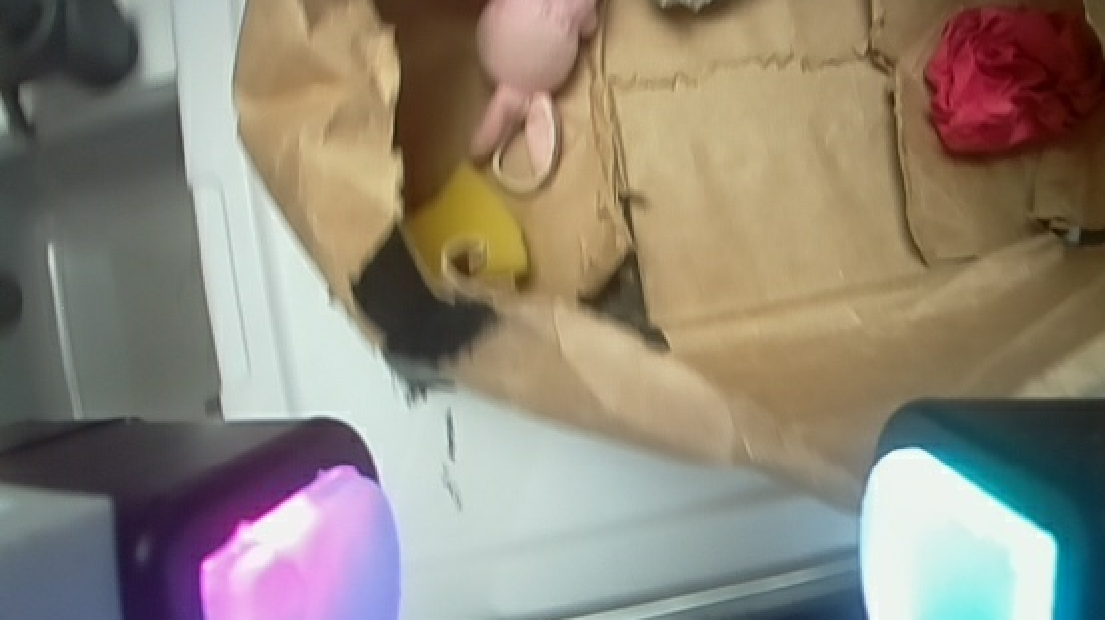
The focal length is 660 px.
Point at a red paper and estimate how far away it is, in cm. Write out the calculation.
Position in the image: (1018, 78)
Edges: (1006, 8), (1026, 144)
Size in the image = √((1026 − 1006)² + (144 − 8)²) = 137 px
True size ≈ 4.9 cm
Distance = focal length × true size ÷ size in the image = 660 × 4.9 ÷ 137 = 23.6 cm
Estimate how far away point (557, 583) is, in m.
0.242
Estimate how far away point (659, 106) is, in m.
0.253
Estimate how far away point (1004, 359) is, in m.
0.186
